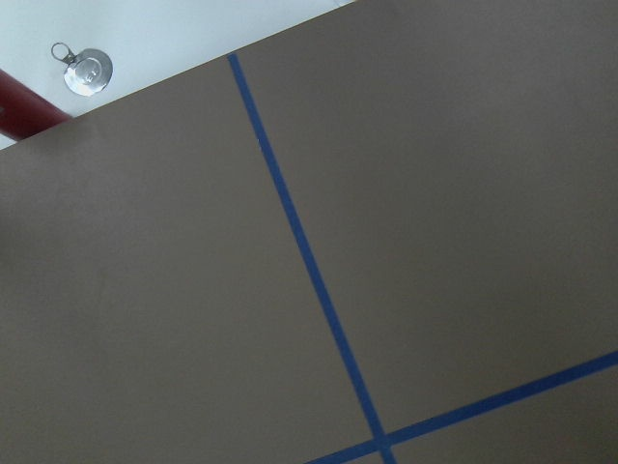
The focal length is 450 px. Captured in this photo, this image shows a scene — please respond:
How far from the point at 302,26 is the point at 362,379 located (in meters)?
0.339

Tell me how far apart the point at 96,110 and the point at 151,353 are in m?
0.252

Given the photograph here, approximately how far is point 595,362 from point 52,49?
649 millimetres

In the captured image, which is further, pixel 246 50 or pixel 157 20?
pixel 157 20

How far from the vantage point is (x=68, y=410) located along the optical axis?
0.409 meters

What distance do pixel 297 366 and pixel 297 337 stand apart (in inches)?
0.96

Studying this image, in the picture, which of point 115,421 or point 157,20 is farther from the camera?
point 157,20

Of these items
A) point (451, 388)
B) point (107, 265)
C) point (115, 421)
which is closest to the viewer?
point (451, 388)

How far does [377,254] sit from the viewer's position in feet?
1.292

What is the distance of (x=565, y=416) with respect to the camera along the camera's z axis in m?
0.351

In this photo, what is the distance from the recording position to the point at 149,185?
0.436 meters

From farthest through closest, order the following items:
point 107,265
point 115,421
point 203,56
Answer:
point 203,56 > point 107,265 > point 115,421

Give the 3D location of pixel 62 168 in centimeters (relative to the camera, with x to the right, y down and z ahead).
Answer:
(-25.0, -6.6, 45.3)

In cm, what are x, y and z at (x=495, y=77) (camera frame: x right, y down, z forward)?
(17.0, -14.2, 40.7)

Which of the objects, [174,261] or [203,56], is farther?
[203,56]

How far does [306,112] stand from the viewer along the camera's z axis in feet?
1.400

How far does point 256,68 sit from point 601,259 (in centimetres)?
35.3

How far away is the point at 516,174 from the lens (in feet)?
1.276

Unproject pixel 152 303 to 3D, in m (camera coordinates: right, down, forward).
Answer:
(-0.145, 0.064, 0.415)

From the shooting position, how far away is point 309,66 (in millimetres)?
435

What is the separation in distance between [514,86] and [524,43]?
0.044 meters

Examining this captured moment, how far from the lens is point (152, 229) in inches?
16.83

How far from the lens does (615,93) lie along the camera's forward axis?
389mm
